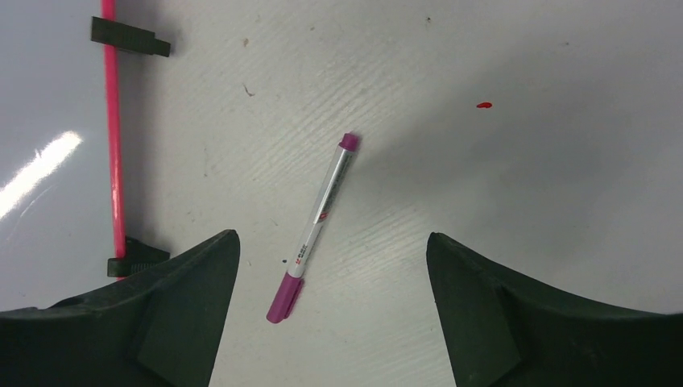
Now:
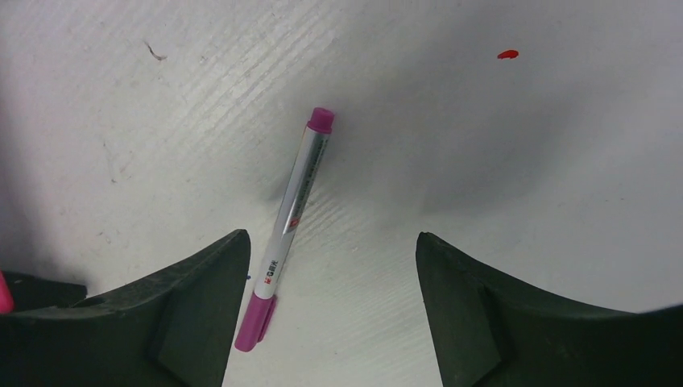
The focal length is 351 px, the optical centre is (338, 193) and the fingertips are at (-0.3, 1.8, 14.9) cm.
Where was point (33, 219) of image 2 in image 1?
[149, 198]
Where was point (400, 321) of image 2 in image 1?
[404, 317]
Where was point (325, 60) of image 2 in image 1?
[356, 102]
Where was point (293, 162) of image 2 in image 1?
[327, 171]
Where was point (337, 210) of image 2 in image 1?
[357, 210]
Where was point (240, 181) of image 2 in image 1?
[290, 182]
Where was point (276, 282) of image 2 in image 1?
[304, 264]
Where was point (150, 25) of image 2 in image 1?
[248, 74]
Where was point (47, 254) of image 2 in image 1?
[151, 225]
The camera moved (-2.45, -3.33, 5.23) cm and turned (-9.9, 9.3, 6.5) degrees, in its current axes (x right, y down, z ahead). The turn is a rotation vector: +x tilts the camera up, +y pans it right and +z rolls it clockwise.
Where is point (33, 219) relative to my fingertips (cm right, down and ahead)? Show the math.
Same point in image 1: (149, 198)
Lens distortion: small
With the camera's turn undone = (149, 198) rotated by (9.9, -9.3, -6.5) degrees = (64, 162)
Disparity in y = 162 - 219 = -57 px
Pixels from centre = 162 - 193 = -31 px
Depth = (focal length · move down - pixels from centre · move ahead) / disparity = (351 · (-3.33) - (-31) · 5.23) / (-57) = (-1168.83 - (-162.13)) / (-57) = -1006.7 / (-57) = 17.7 cm
Right of the camera ≈ -15.7 cm
Down from the camera ≈ 1.4 cm
Offset = (right, down, depth) - fingertips = (-15.7, 1.4, 17.7) - (-0.3, 1.8, 14.9) = (-15.4, -0.4, 2.8) cm
Between the fingers? no
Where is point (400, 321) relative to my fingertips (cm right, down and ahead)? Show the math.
Same point in image 1: (404, 317)
Lens distortion: small
With the camera's turn undone = (404, 317) rotated by (9.9, -9.3, -6.5) degrees = (354, 246)
Disparity in y = 246 - 321 = -75 px
Pixels from centre = 246 - 193 = 53 px
Depth = (focal length · move down - pixels from centre · move ahead) / disparity = (351 · (-3.33) - 53 · 5.23) / (-75) = (-1168.83 - 277.19) / (-75) = -1446.02 / (-75) = 19.3 cm
Right of the camera = (x - centre x) · depth / focal length = (400 - 338) · 19.3 / 351 = 3.4 cm
Down from the camera = (y - centre y) · depth / focal length = (321 - 193) · 19.3 / 351 = 7.0 cm
Offset = (right, down, depth) - fingertips = (3.4, 7.0, 19.3) - (-0.3, 1.8, 14.9) = (3.7, 5.2, 4.4) cm
Between the fingers? no
